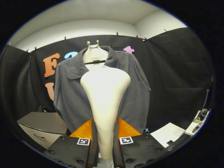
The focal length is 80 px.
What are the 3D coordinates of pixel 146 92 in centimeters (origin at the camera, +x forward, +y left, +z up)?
(34.3, -17.1, -4.7)

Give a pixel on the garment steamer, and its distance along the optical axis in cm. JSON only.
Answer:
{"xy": [104, 93], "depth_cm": 12.7}

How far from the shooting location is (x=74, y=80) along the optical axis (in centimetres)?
28.7

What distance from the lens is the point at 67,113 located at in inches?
10.29

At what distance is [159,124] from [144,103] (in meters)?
1.335

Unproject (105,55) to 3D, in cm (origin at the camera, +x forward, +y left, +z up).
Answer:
(34.8, 2.7, 16.1)

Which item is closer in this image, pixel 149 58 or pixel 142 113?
pixel 142 113

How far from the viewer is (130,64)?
0.361m

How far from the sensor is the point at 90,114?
0.292 meters

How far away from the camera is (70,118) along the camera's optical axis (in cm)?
26.0

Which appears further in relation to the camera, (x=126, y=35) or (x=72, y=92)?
(x=126, y=35)

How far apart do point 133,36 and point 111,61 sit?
4.130 ft

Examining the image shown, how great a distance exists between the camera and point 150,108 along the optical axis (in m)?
1.239

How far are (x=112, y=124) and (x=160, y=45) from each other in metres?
1.428

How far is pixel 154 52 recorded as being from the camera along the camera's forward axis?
3.504ft

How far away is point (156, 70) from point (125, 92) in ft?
3.663

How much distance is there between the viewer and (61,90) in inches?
10.74

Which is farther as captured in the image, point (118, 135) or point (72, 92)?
point (72, 92)
